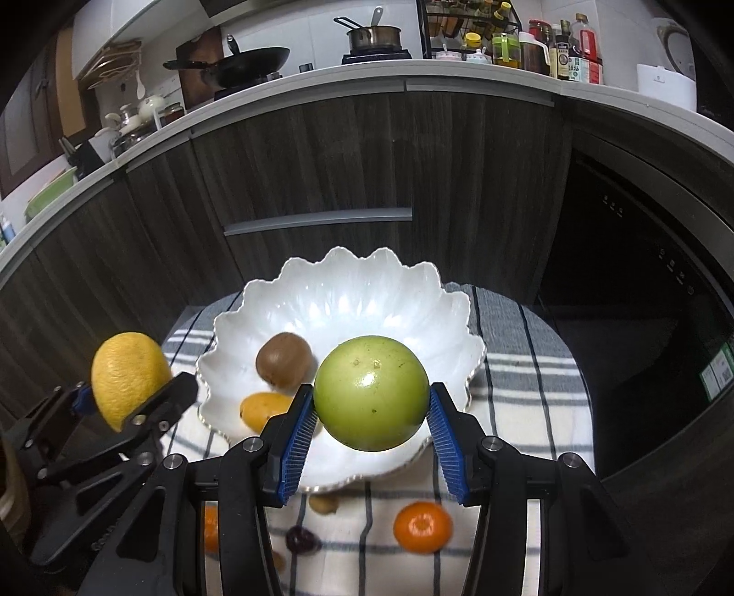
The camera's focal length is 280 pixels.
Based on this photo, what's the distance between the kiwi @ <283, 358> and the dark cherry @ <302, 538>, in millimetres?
Around 174 mm, point to point.
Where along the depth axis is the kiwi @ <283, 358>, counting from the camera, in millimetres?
271 mm or so.
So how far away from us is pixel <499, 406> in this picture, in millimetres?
Approximately 261 mm.
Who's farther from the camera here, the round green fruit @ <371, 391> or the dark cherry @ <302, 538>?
The dark cherry is the farther one.
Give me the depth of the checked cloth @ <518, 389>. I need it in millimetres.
Roughly 270 mm from the viewpoint.
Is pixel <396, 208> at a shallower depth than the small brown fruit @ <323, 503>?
No.
